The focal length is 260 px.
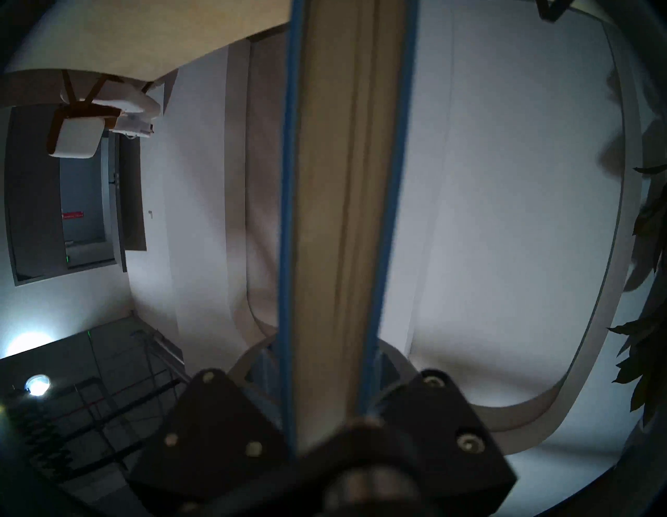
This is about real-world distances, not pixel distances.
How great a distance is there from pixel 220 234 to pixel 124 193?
2.241 metres

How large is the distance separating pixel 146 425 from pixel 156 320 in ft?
6.578

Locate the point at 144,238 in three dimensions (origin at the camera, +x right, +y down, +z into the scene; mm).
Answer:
(-2249, -230, 2918)

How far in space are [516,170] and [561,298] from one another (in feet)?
1.941

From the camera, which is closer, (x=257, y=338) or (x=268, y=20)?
(x=268, y=20)

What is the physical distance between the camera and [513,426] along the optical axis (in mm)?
1134

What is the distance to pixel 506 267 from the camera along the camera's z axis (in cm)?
105.2

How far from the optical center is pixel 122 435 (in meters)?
2.959

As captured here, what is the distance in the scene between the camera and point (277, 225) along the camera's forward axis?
1718mm

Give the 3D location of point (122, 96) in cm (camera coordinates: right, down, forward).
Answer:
(-140.8, -110.7, 142.4)

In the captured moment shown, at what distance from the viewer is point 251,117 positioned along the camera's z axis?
163.4cm

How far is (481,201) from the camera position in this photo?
105.4 centimetres

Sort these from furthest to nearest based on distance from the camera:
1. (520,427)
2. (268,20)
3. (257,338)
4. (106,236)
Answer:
(106,236)
(257,338)
(520,427)
(268,20)

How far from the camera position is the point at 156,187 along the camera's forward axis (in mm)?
2552

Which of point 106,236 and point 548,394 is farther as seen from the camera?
point 106,236

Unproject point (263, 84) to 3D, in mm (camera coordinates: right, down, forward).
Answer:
(-414, -1120, 1533)

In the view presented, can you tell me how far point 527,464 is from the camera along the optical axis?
930 mm

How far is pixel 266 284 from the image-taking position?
188.5 cm

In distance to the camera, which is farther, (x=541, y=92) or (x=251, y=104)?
(x=251, y=104)

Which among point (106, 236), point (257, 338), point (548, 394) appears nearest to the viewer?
point (548, 394)

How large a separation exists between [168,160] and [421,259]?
2.060 meters

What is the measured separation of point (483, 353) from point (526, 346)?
20.4 cm

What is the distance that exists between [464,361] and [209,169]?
1951 mm
